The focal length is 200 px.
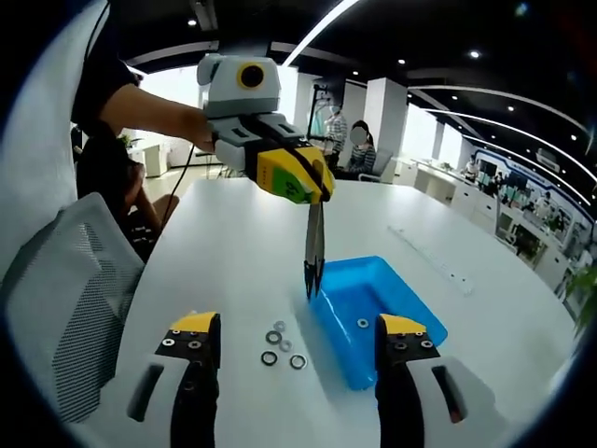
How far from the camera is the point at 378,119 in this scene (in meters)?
3.536

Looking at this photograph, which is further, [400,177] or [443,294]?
[400,177]

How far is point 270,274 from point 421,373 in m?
0.260

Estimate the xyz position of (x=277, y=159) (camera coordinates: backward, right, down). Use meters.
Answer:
(-0.120, -0.014, -0.044)

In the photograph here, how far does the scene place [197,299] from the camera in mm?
234

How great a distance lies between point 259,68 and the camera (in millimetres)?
136

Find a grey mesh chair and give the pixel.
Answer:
(64, 309)

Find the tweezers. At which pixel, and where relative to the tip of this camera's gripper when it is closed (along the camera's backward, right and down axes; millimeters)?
(314, 245), offset (-16, 7, -50)

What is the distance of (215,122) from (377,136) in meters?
4.335

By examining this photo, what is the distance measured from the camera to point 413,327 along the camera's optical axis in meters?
0.112

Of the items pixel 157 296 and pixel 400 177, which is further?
pixel 400 177

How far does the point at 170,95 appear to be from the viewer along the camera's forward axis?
2.887 metres

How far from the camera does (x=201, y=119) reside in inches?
7.61

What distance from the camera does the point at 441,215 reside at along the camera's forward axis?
0.684 meters

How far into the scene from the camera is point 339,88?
1.517 meters

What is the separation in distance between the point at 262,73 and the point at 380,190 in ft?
2.625

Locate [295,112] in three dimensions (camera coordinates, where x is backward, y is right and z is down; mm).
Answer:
(-3858, -101, -2576)

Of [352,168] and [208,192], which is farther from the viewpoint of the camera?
[352,168]

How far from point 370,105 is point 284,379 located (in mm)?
4832
